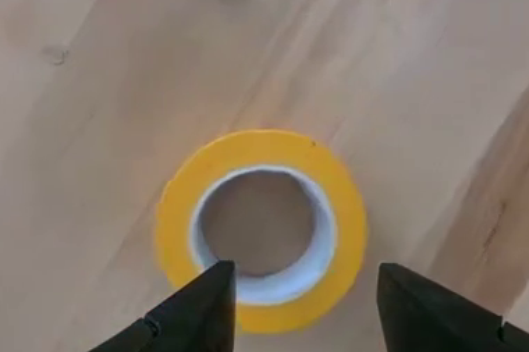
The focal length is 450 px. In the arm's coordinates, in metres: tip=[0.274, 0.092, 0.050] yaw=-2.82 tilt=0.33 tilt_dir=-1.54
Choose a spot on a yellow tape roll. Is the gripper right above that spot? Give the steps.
Yellow tape roll: pixel (262, 230)
Going straight down, the gripper lands at: (283, 261)
Error right in the picture ≈ -0.008 m
Error up in the picture ≈ 0.011 m
Picture right, in the arm's axes = (cos(yaw), sin(yaw)) = (cos(-2.82), sin(-2.82)) = (-0.949, -0.316)
Picture up, in the arm's axes = (-sin(yaw), cos(yaw)) = (0.316, -0.949)
Move = error right × picture right + error up × picture up = -0.008 × (-0.949, -0.316) + 0.011 × (0.316, -0.949) = (0.011, -0.008) m
New position = tip + move = (0.274, 0.092) + (0.011, -0.008) = (0.285, 0.084) m
Distance to move = √(0.011² + (-0.008)²) = 0.014 m
Lined up (within 0.02 m)? 0.014 < 0.02, so yes
